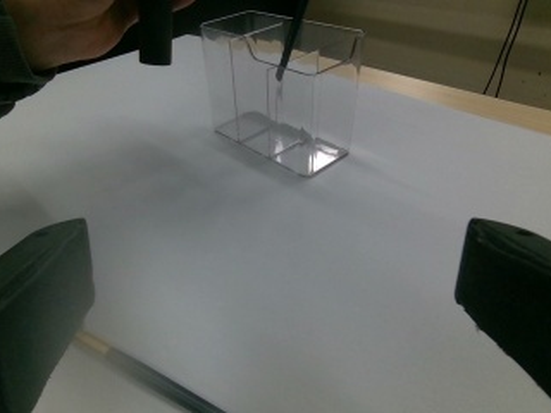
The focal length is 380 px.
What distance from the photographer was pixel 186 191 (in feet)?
0.974

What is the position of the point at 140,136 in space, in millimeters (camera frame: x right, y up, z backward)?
(-138, 71, -369)

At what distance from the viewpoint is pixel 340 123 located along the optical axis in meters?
0.301

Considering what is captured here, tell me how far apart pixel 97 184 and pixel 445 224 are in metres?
0.271

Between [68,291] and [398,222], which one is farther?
[398,222]

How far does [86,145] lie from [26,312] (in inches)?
13.57

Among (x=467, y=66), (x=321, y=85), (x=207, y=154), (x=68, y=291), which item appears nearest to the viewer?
(x=68, y=291)

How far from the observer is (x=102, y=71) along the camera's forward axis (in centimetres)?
52.7

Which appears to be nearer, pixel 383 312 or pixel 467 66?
pixel 383 312

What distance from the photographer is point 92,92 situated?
46.6 cm

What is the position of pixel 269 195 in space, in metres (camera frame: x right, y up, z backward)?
(-0.005, 0.009, -0.291)

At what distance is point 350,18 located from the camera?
1560 mm

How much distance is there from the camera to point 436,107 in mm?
399

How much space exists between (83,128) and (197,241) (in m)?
0.233

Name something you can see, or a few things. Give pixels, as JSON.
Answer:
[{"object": "clear plastic holder", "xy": [288, 95]}]

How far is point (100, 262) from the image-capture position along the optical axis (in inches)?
9.40

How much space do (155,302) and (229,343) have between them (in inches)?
2.09

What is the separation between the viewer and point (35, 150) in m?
0.354
